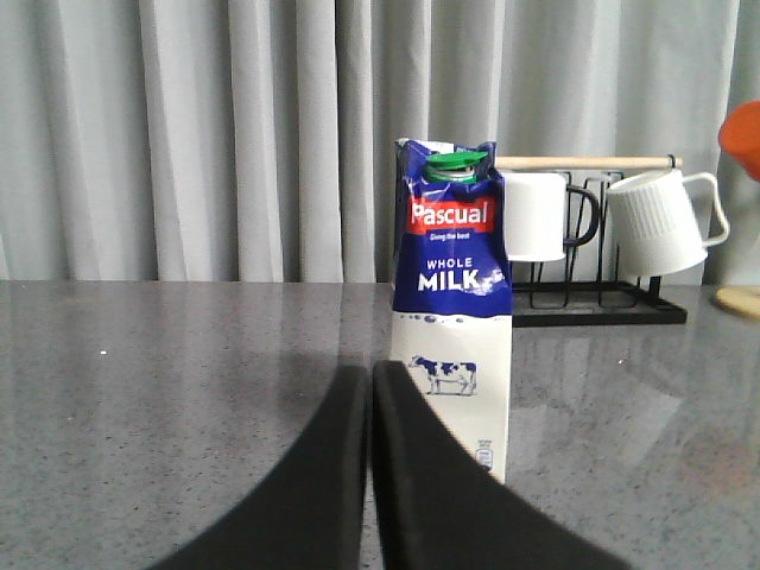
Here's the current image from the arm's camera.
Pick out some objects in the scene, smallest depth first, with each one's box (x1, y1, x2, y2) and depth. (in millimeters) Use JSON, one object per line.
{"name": "blue white milk carton", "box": [390, 139, 512, 482], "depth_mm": 322}
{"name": "white mug", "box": [501, 171, 600, 262], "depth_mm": 585}
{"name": "white mug", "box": [607, 169, 730, 277], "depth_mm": 616}
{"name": "black metal mug rack", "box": [513, 156, 688, 328], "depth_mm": 704}
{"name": "gray curtain", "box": [0, 0, 760, 283], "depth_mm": 747}

